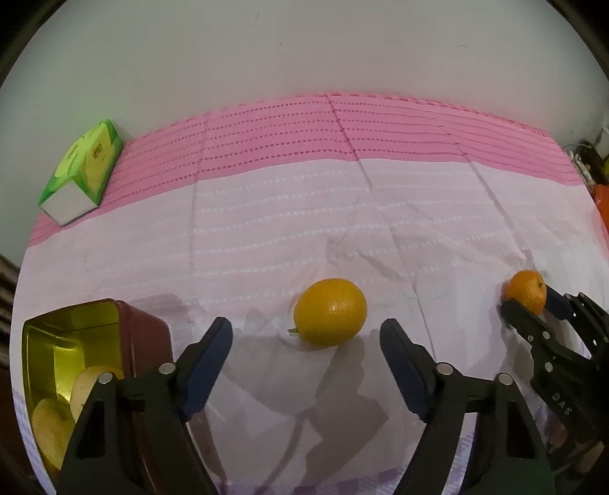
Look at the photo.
> Need depth of the yellow fruit seen at (330, 311) from the camera. In cm, please. Just the number.
11.0
> Report the depth value at point (441, 174). In cm, please. Just the number.
19.4
> How much farther from the camera is point (455, 155) than point (120, 257) in cm? Just the number.
4.7
> From where this photo was taken, how far away is point (447, 204) in cm? Just the number.
17.5
> Point (268, 149) closer than point (496, 344)? (Y/N)
N
